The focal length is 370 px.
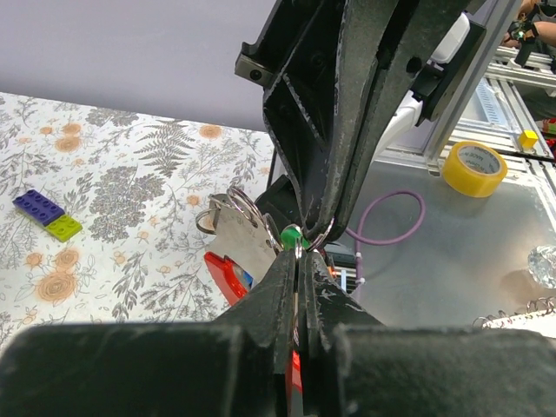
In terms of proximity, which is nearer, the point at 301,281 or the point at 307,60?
the point at 301,281

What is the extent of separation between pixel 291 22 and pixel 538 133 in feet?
2.821

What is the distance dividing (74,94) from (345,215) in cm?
75.7

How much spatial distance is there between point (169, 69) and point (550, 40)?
1046 mm

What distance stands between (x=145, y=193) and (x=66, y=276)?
0.164 m

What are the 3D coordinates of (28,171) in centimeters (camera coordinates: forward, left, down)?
(60.9, 38.7, -5.7)

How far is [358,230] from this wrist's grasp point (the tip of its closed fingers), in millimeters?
445

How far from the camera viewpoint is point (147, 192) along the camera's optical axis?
60.0 cm

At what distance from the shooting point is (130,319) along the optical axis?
1.522 ft

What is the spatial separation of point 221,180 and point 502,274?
47.2cm

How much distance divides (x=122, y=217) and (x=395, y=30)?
0.507 metres

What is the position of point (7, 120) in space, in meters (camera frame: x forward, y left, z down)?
(0.681, 0.467, -0.153)

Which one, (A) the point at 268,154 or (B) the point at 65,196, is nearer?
(B) the point at 65,196

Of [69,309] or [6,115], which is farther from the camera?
[6,115]

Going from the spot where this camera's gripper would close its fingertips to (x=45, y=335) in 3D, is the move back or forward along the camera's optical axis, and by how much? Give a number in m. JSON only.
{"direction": "back", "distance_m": 0.114}

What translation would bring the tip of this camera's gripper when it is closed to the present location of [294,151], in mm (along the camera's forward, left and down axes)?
(29, 1, -47)

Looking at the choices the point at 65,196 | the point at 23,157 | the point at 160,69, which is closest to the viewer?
the point at 65,196

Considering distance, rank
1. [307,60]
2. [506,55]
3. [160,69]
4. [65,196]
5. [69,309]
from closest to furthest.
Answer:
[307,60] → [69,309] → [65,196] → [160,69] → [506,55]

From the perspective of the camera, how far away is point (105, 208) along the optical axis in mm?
573

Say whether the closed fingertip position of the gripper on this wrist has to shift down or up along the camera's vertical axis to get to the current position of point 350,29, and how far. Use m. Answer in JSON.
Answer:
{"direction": "up", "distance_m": 0.086}

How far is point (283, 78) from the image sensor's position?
0.176 meters

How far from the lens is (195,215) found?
1.897 feet

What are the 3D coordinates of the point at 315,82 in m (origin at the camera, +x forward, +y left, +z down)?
(0.175, -0.018, -0.059)

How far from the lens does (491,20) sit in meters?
0.510

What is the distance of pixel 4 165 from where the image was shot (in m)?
0.612

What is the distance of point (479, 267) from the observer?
55.3cm

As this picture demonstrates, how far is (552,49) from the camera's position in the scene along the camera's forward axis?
1.026 metres
